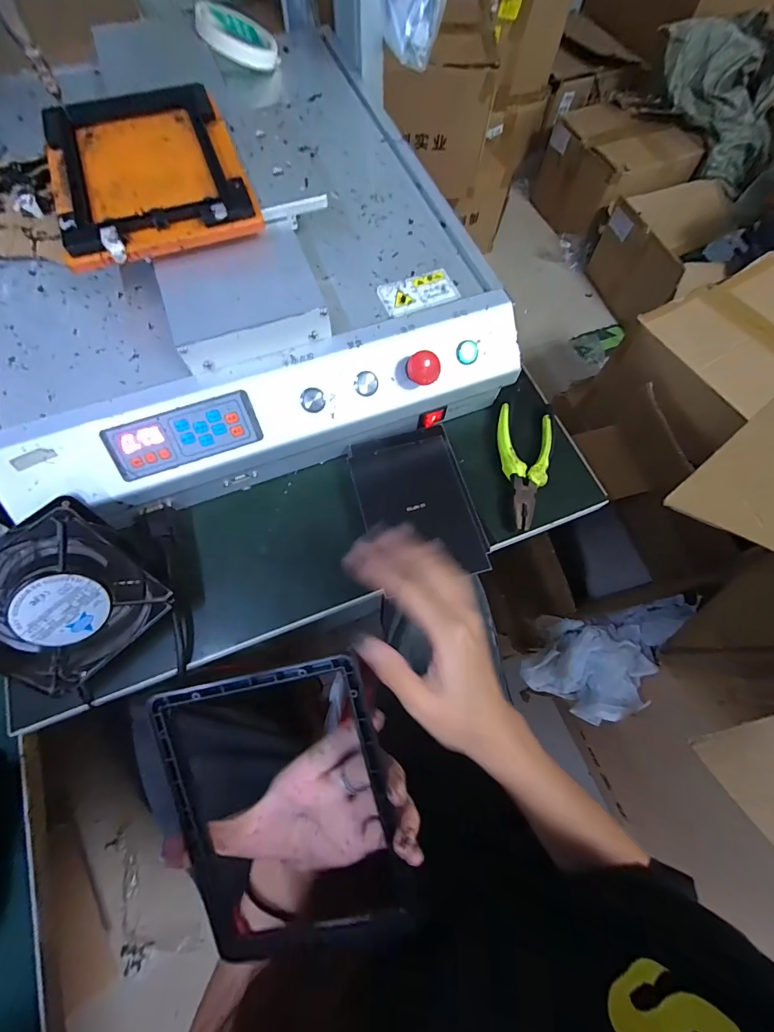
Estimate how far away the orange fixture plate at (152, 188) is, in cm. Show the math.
Edge pixels: (52, 194), (242, 163)
True size across the line of sight ≈ 16.5 cm
Size in pixels = √((242 - 52)² + (194 - 163)²) = 193 px
Focal length ≈ 390 px
Depth = focal length · true size / size in pixels = 390 · 16.5 / 193 = 33.3 cm
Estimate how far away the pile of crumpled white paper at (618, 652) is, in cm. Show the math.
Edge pixels: (671, 596), (598, 726)
True size across the line of sight ≈ 21.2 cm
Size in pixels = √((671 - 598)² + (726 - 596)²) = 149 px
Depth = focal length · true size / size in pixels = 390 · 21.2 / 149 = 55.5 cm
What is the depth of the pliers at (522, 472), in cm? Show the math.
Edge pixels: (504, 402), (522, 532)
True size across the line of sight ≈ 13.8 cm
Size in pixels = √((522 - 504)² + (532 - 402)²) = 131 px
Depth = focal length · true size / size in pixels = 390 · 13.8 / 131 = 41.1 cm
